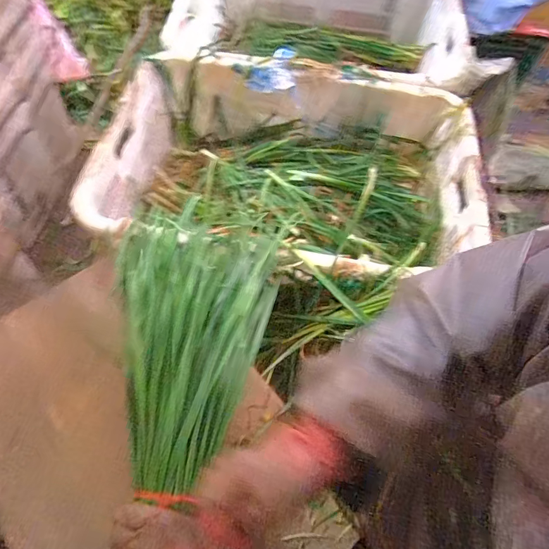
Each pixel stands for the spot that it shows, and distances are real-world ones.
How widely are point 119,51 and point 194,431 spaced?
1.213m

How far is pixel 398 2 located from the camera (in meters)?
1.093

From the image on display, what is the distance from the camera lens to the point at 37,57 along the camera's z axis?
2.881 feet

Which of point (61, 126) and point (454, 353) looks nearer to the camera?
point (454, 353)

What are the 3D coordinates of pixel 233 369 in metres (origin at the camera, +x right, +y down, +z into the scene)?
(-0.046, 0.104, 0.430)

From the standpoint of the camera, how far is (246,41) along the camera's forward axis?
3.524 feet

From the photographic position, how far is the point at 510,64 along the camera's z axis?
0.809m

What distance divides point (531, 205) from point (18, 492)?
130.5cm

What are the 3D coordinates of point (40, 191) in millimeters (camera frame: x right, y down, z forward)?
(-613, -218, 1023)

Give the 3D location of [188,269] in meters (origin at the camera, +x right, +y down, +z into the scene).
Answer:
(-0.104, -0.006, 0.473)

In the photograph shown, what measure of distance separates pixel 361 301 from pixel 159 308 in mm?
298

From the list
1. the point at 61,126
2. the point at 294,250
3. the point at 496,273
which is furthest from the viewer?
the point at 61,126

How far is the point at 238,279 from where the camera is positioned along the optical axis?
48.3 cm

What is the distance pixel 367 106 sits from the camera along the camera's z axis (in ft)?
2.765

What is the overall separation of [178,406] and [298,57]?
2.321 feet

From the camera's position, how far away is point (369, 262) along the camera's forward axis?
585 millimetres

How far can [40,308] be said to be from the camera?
52.6 cm

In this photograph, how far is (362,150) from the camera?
0.862 meters

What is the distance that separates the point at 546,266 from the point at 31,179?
1105 mm

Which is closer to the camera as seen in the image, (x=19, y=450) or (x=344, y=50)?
(x=19, y=450)

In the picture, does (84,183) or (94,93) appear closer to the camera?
(84,183)

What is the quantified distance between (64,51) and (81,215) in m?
0.616

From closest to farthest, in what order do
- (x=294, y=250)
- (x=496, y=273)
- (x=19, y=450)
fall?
(x=496, y=273) → (x=19, y=450) → (x=294, y=250)
